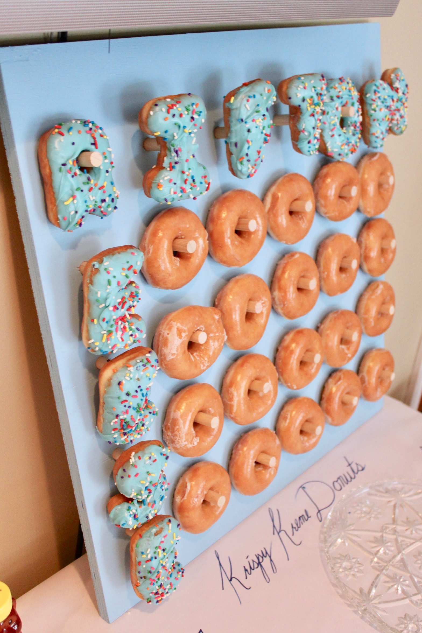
Identify whichever of point [22, 364] and the glazed donut at [73, 173] lies farther from the camera. Tell me briefly.
Answer: Point [22, 364].
Does the donut letter i lie beyond 60 centimetres of the camera?
Answer: yes
Under 50 centimetres from the camera, point [58, 181]?
Answer: no
Determine whether point [114, 117] is located at a distance greater than 200 centimetres from the camera.
Answer: no
Please estimate how far the glazed donut at [73, 173] lies from point [112, 70]. Round it. Answer in a sentence.
Answer: That's roughly 13 centimetres.
I want to know how far point [58, 181] is from the donut letter i at [175, 147]. Round it. Tell me briefly.
Answer: About 14 centimetres.
Camera distance of point [112, 70]? Round it. Tell me briefly.
Answer: Approximately 87 centimetres.
